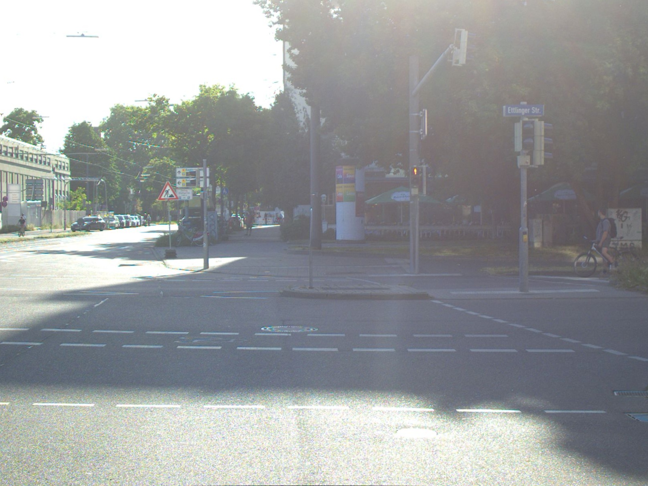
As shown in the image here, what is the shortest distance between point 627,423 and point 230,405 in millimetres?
3241

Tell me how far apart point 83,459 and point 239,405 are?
2864mm

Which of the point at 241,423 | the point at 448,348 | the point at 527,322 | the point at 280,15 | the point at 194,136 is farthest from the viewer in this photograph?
the point at 194,136

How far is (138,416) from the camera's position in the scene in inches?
428

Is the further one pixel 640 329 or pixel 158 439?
pixel 640 329

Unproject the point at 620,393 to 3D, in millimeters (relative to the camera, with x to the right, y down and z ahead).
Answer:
(2753, 1385, 12945)

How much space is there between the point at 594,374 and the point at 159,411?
517cm

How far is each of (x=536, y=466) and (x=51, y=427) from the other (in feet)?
11.8

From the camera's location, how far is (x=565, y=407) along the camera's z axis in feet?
39.1

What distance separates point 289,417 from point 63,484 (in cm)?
323

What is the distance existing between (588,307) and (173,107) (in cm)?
5837

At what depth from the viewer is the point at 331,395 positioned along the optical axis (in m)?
12.3

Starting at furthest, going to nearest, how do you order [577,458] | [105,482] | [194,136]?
[194,136] > [577,458] > [105,482]

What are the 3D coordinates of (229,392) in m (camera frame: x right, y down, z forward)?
(-0.85, 1.33, 12.45)

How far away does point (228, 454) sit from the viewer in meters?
9.22

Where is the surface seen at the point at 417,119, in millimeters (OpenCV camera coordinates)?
(3108, -4073, 46170)

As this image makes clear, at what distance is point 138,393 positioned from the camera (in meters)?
12.4

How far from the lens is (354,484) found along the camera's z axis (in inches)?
326

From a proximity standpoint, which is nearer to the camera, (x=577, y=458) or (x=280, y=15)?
(x=577, y=458)

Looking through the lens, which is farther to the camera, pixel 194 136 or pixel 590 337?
pixel 194 136

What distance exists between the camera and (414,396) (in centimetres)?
1244

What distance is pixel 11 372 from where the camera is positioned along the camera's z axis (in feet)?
44.6

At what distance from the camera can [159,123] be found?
78.5 metres
